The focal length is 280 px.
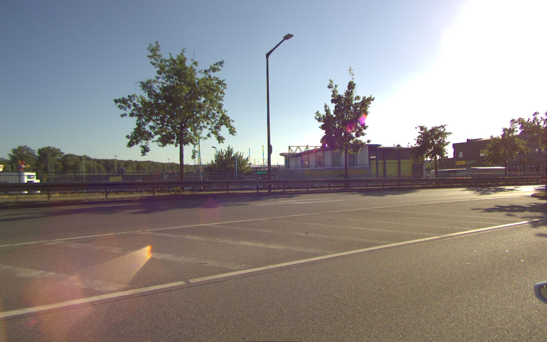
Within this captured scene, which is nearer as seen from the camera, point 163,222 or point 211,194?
point 163,222

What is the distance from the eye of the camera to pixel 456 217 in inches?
363

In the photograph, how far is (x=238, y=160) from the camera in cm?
3961

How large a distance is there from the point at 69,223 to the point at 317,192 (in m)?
13.0

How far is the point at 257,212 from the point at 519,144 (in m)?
35.2

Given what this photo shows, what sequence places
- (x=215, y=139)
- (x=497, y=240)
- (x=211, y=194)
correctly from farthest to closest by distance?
(x=215, y=139) → (x=211, y=194) → (x=497, y=240)

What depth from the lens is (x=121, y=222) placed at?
743cm

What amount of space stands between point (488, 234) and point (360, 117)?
13.9 meters

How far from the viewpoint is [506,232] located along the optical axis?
23.6 ft

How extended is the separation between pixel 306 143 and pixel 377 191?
2608cm

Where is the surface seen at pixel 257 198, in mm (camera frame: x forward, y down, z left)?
(13464, 1165, 842)

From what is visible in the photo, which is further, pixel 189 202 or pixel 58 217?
pixel 189 202

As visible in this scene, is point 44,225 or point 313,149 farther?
point 313,149

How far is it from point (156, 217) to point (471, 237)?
828 centimetres

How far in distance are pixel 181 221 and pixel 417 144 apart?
26577mm

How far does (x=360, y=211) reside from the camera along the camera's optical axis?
33.6 ft

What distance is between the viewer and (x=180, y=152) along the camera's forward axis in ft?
48.9

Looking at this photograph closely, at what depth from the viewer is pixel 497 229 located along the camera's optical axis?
7.36m

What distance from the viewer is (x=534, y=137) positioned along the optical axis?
19844mm

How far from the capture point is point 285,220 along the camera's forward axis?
819 cm

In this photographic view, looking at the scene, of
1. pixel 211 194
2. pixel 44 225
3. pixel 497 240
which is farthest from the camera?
pixel 211 194

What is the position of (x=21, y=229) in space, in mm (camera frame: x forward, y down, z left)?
(6487, 1249, 5872)

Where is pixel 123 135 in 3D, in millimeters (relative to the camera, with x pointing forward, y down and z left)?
(14307, -1857, 7742)
